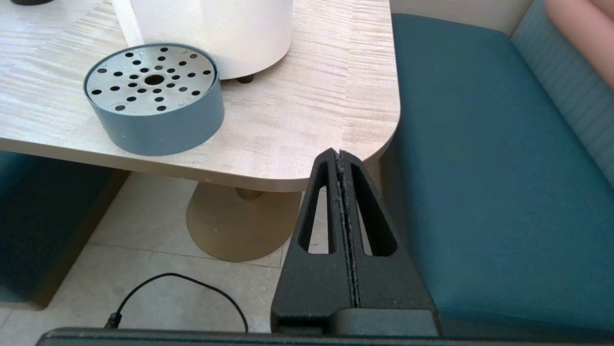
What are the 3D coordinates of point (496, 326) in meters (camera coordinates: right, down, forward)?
(0.339, 0.274, 0.550)

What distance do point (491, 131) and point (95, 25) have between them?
81.6cm

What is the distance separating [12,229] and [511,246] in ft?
3.362

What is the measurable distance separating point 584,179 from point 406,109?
1.356 feet

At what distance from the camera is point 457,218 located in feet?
1.926

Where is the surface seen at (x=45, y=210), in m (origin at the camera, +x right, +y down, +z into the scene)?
(-0.645, 0.088, 0.744)

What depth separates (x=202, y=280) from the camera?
0.896m

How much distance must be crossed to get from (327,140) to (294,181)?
5.9 cm

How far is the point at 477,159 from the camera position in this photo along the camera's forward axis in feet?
2.243

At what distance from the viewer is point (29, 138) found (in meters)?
0.286

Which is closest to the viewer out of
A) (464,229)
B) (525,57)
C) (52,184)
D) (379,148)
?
(379,148)

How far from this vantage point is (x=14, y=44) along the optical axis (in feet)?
1.310

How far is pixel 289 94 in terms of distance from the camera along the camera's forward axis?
13.93 inches

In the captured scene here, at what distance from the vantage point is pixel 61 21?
0.444m

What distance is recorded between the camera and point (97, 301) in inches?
33.54

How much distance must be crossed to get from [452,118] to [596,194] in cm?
33.3

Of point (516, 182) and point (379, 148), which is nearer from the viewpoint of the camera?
point (379, 148)

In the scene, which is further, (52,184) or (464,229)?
(52,184)

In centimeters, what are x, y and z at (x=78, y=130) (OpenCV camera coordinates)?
(-22.0, -4.2, 29.1)

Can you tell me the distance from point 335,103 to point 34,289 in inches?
36.00

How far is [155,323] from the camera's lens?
0.840 m

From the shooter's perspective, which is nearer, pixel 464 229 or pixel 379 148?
pixel 379 148

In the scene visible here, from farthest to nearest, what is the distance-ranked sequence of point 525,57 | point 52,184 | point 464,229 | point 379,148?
point 525,57 > point 52,184 > point 464,229 > point 379,148
